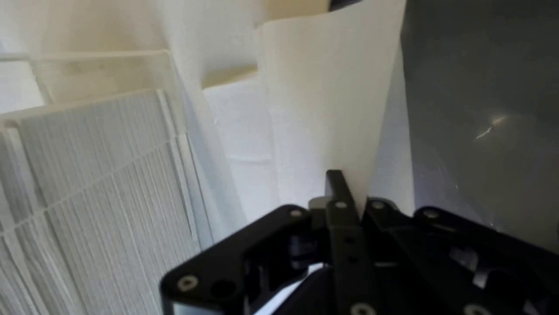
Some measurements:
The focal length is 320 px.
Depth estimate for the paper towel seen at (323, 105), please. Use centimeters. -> The paper towel seen at (323, 105) sits 17.7 centimeters from the camera.
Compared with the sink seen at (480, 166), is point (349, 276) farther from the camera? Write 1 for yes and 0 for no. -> 0
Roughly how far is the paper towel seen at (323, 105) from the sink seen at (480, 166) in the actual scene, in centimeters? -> Going straight from the paper towel seen at (323, 105) to the sink seen at (480, 166) covers 8.7 centimeters.
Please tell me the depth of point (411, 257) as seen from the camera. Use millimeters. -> Seen from the camera, point (411, 257) lies at a depth of 90 millimeters.
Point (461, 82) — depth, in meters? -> From where the picture was taken, point (461, 82) is about 0.150 meters away.
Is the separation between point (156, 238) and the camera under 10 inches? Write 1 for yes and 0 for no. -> 1
